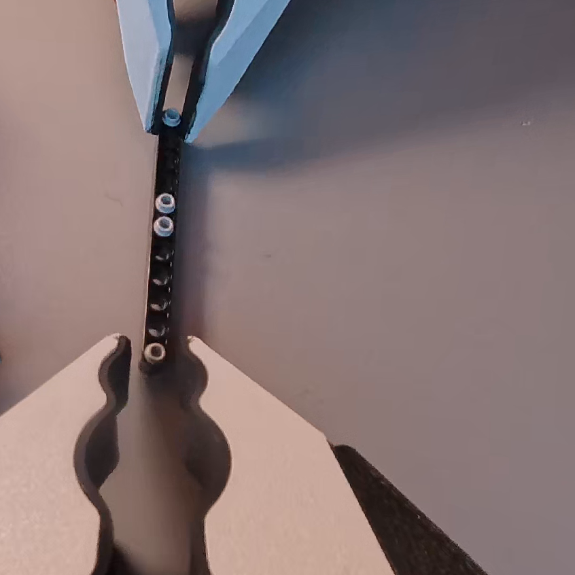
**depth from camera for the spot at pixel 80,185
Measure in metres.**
It's 0.180 m away.

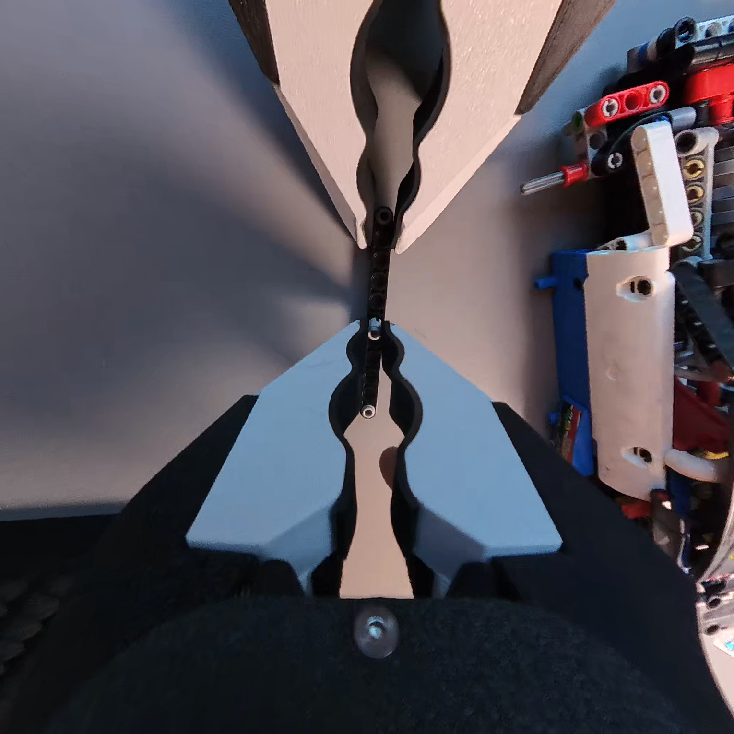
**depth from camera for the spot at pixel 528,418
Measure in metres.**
It's 0.186 m away.

